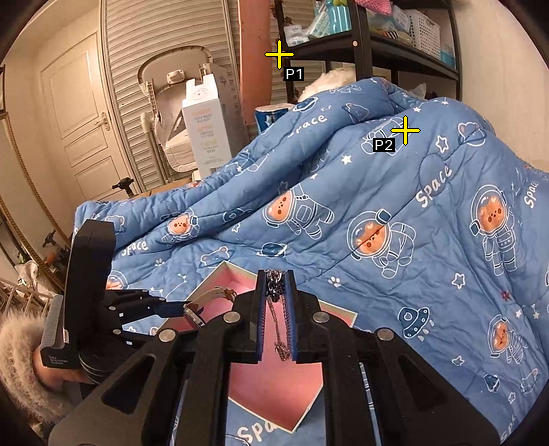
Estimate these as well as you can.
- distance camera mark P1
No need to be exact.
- 68 centimeters
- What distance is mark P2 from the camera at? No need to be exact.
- 23 centimeters
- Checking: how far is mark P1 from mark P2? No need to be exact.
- 76 centimeters
